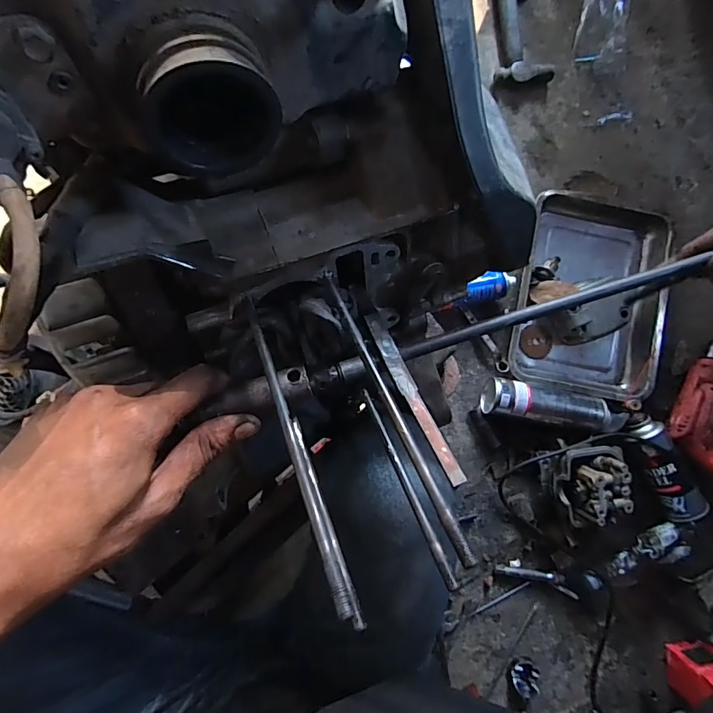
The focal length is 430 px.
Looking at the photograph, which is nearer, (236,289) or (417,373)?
(236,289)

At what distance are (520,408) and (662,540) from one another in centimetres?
33.7

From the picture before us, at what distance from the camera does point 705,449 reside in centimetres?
72.4

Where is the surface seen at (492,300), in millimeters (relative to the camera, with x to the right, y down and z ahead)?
(233, -97, 738)

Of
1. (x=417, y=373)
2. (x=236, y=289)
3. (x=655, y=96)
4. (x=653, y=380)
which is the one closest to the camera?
(x=236, y=289)

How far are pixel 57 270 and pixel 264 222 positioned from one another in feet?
0.364

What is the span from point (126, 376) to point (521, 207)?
0.261m

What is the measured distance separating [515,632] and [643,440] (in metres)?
0.401

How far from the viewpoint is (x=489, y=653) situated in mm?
755

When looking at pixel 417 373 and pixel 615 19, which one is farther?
pixel 615 19

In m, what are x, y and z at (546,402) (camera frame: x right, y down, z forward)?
(0.310, 0.075, 0.705)

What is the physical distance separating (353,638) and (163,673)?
190 mm

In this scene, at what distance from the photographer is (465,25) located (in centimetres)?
20.3

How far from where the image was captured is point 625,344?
0.794 m

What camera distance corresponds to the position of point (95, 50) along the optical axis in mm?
156

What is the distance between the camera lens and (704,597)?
2.368 feet

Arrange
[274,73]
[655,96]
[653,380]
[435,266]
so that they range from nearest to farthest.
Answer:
[274,73] < [435,266] < [653,380] < [655,96]

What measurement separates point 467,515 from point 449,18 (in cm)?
71.8

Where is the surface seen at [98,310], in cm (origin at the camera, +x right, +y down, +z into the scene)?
(-15.1, -2.7, 25.3)

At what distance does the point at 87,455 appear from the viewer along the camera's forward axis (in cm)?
19.4

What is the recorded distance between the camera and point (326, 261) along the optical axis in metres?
0.257

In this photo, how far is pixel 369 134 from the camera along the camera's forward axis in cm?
24.1

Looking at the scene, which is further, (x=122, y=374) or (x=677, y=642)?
(x=677, y=642)
